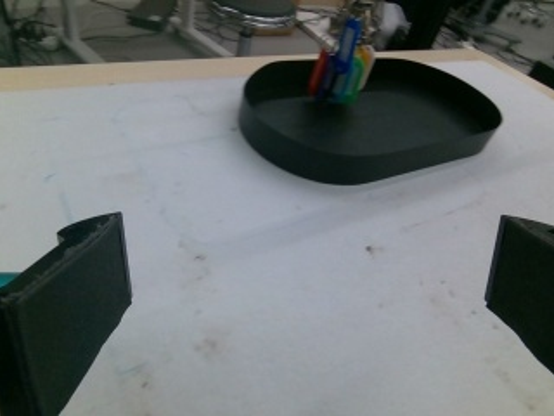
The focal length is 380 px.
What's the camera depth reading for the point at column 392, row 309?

approx. 226 mm

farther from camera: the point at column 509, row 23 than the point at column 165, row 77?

yes

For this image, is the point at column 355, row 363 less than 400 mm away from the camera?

yes

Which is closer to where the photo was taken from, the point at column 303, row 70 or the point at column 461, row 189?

the point at column 461, row 189

